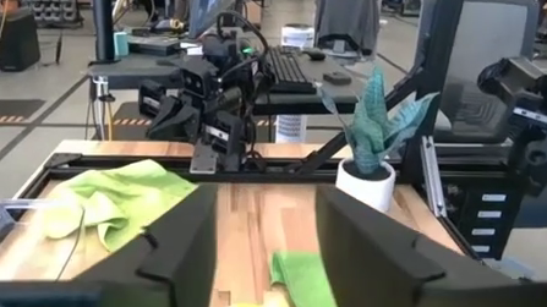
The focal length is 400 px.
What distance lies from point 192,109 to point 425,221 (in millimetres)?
413

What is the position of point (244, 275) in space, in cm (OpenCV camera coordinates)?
(-3.8, 15.1, 49.9)

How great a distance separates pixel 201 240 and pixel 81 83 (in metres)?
3.535

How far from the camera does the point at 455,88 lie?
56.28 inches

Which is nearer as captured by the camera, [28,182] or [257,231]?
[257,231]

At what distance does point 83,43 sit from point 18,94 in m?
1.389

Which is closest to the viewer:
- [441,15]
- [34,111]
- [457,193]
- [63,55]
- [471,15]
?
[441,15]

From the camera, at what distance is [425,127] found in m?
0.726

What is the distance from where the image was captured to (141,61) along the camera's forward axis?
1002 mm

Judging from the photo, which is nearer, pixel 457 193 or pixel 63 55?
pixel 457 193

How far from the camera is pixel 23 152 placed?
2.226 metres

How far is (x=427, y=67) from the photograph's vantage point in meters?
0.687

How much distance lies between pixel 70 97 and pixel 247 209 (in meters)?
2.836

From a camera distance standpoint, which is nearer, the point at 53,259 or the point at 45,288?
the point at 45,288

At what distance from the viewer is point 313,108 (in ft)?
3.212

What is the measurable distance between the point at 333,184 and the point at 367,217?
2.168ft

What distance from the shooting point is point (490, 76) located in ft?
3.326

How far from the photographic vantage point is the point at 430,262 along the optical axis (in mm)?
67

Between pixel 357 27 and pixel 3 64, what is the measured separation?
3270mm

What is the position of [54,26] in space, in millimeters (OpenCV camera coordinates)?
(-2659, -1543, 4463)

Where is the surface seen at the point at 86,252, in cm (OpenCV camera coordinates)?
(-24.7, 13.1, 50.6)

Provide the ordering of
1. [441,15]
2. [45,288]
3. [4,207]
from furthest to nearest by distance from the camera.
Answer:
[441,15]
[4,207]
[45,288]

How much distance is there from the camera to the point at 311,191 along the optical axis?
65.8 centimetres
